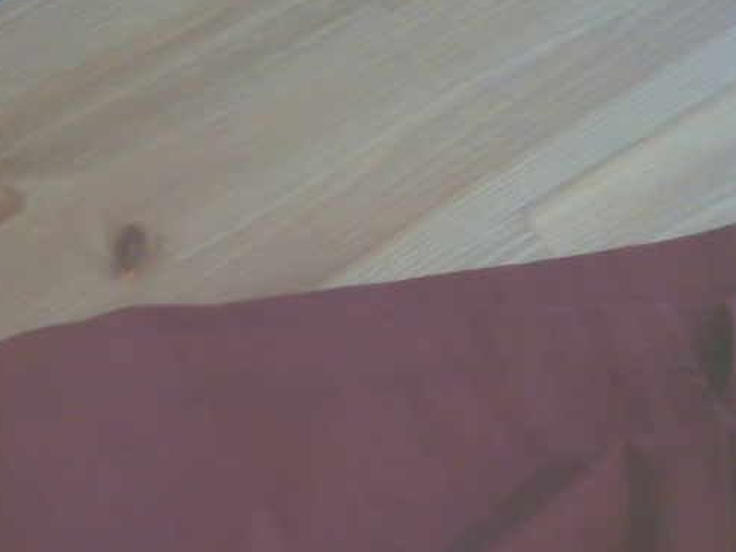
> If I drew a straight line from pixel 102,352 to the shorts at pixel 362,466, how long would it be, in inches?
around 3.8 in
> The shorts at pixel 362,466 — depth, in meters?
around 0.292 m
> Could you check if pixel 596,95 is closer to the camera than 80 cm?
yes
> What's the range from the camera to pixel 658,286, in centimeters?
around 31.7 cm
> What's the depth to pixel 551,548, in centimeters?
around 28.2 cm
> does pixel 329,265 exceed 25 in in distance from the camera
no
